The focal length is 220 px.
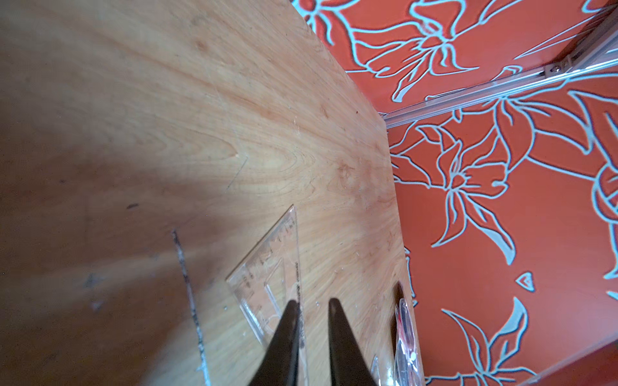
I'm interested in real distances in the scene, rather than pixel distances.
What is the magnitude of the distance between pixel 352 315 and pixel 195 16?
0.862ft

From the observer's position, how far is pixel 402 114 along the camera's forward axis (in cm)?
62.8

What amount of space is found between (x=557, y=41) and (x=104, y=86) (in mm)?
659

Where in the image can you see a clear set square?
(267,263)

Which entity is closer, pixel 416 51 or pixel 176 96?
pixel 176 96

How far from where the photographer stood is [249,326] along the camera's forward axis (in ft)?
0.37

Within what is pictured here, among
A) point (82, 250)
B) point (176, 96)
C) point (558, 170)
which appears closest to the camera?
point (82, 250)

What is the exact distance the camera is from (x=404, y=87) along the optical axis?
1.601ft

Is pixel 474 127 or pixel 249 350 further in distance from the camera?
pixel 474 127

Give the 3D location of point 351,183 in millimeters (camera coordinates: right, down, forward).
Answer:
(51, -4, 286)

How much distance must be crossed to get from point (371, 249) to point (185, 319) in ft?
0.90

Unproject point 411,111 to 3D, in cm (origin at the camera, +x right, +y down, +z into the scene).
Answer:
(27.9, -20.0, 61.5)

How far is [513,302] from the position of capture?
20.71 inches

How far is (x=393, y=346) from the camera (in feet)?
1.14

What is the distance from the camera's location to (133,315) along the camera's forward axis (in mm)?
73

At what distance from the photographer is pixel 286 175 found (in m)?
0.16

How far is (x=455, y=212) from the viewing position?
0.58m

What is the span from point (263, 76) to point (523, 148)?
0.65 m
